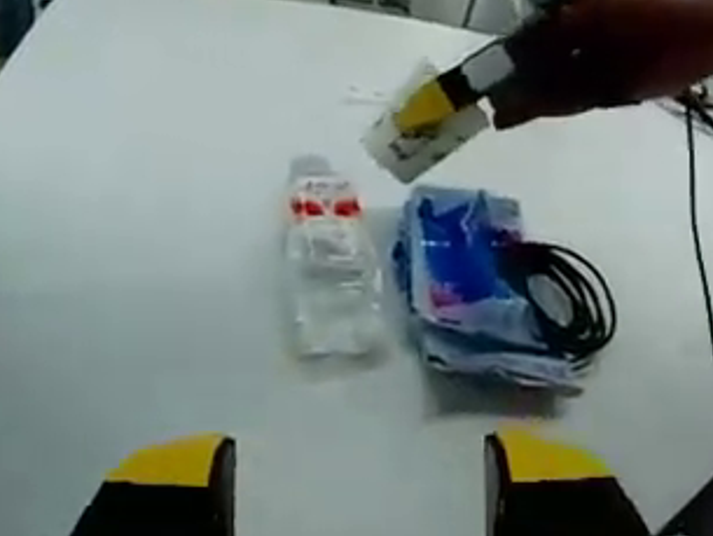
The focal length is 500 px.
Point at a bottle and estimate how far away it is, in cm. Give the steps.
Position in the image: (330, 258)
Opposite edges: (283, 259), (374, 252)
Apparent size = √((374 - 283)² + (259 - 252)²) = 91 px
True size ≈ 5.9 cm
Depth = focal length · true size / apparent size = 500 · 5.9 / 91 = 32.4 cm
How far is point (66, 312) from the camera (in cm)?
26.1
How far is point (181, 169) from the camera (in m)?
0.413
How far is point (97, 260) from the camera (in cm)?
30.1
